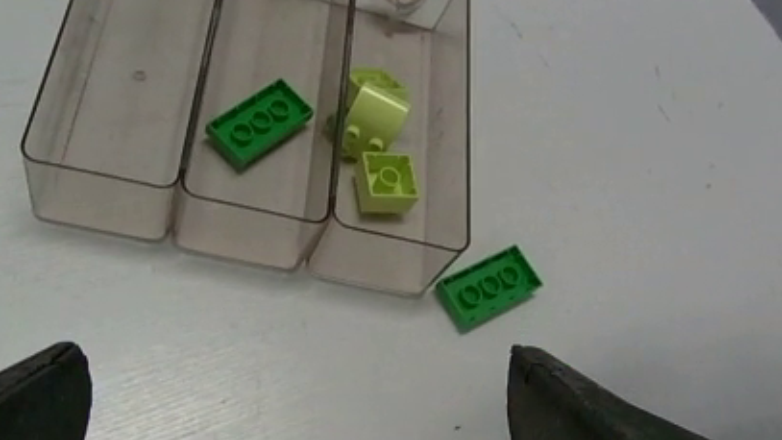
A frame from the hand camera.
If I tell the robot to shift its gripper rightward in the camera frame, will that help it reach the small green lego at (385, 179)?
a: yes b: no
a
If a grasp were aimed at the exact centre of this view, on which side of the green brick at (256, 125) would the gripper close, left or right?
a: right b: left
a
If the arm was aimed at the small green lego at (385, 179) but stopped at the green brick at (256, 125), on which side of its target did it miss, left or right?
a: right b: left
b
